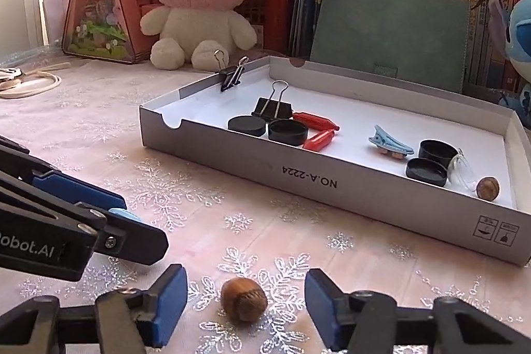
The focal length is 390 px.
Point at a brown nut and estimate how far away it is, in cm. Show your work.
Position in the image: (244, 300)
Edges: (220, 301), (267, 301)
Size in the image = 267 - 220 = 47 px
True size: about 2.0 cm
Distance = focal length * true size / size in the image = 390 * 2.0 / 47 = 16.6 cm
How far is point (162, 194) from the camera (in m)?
0.252
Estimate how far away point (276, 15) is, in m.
0.569
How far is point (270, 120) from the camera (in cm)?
35.0
